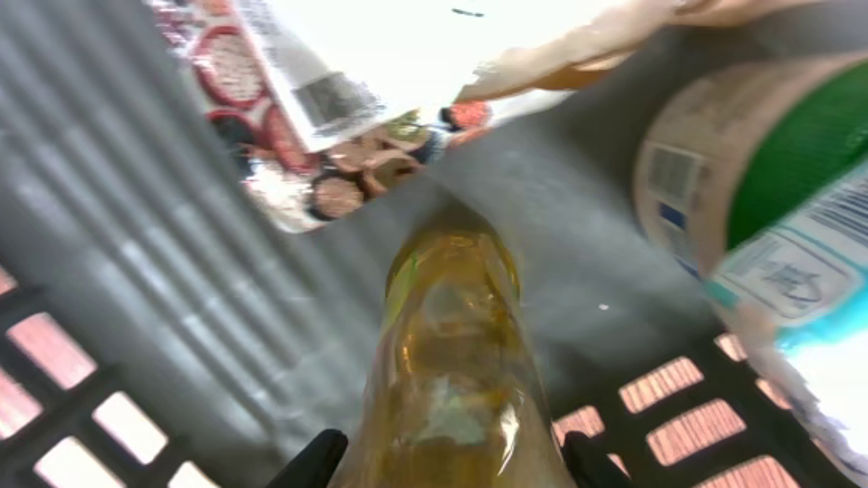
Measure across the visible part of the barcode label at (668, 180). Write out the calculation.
Real size ≈ 1.4 cm
Edges: (662, 199), (679, 149)
Apparent size = √((679 − 662)² + (199 − 149)²) = 53 px
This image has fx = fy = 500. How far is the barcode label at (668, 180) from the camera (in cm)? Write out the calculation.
Distance = focal length × real size ÷ apparent size = 500 × 1.4 ÷ 53 = 13.2 cm
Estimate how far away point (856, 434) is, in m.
0.074
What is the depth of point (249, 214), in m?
0.171
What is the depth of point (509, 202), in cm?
17.0
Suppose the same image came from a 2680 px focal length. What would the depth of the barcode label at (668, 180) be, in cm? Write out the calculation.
Distance = focal length × real size ÷ apparent size = 2680 × 1.4 ÷ 53 = 70.8 cm
